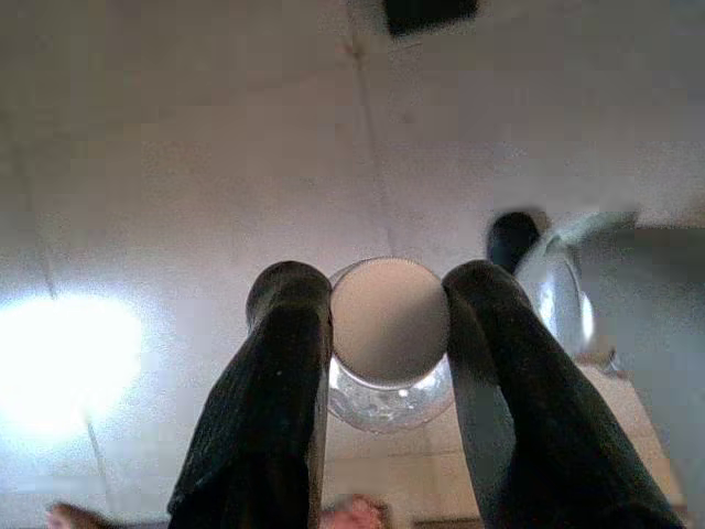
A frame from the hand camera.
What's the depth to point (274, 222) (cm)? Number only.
62.7
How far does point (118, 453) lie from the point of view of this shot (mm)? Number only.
717
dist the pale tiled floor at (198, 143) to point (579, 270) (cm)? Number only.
54.9
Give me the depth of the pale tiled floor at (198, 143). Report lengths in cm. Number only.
63.7
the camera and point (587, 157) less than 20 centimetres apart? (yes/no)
No.
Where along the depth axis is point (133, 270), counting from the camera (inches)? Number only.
26.7
